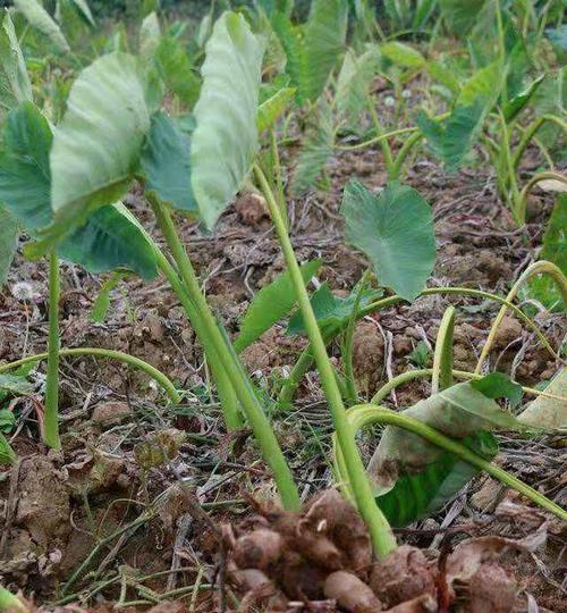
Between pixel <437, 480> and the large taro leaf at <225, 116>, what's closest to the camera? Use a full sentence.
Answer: Between pixel <437, 480> and the large taro leaf at <225, 116>, the one that comes first in depth is the large taro leaf at <225, 116>.
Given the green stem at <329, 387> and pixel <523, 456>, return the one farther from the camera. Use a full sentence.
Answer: Looking at the green stem at <329, 387> and pixel <523, 456>, the one further back is pixel <523, 456>.
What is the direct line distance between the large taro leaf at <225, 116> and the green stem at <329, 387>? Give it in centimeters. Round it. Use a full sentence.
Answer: The actual distance between the large taro leaf at <225, 116> and the green stem at <329, 387> is close to 30 cm.
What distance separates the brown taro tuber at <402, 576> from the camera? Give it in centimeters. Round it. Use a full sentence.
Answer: The camera sees the brown taro tuber at <402, 576> at a depth of 133 cm.
